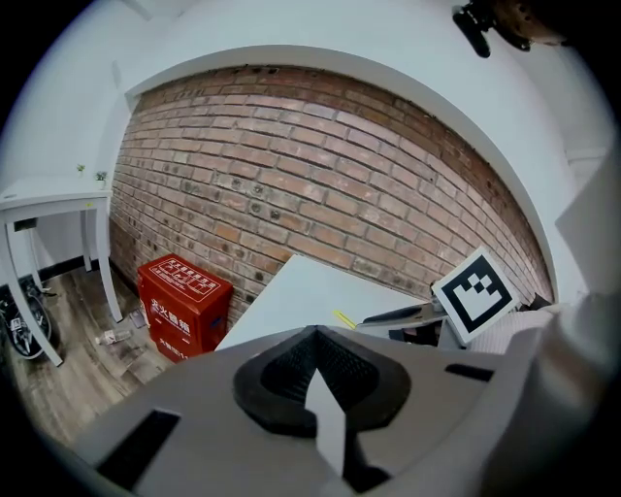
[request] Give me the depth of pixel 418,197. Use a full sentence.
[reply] From the lens, pixel 418,197 is about 17.3 in away.
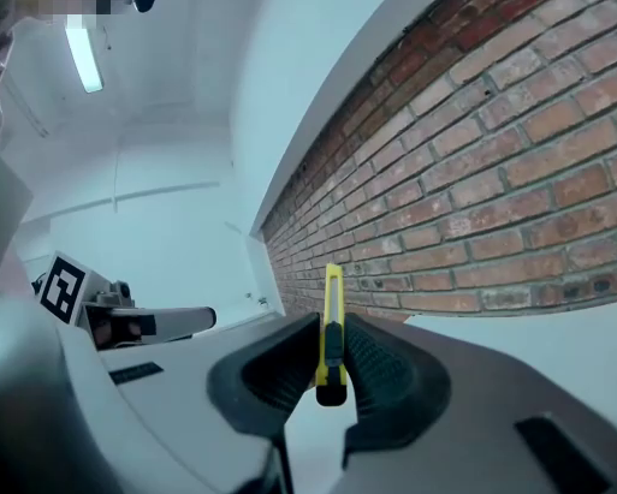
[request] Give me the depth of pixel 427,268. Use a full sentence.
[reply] From the lens, pixel 427,268 is about 15.7 in away.
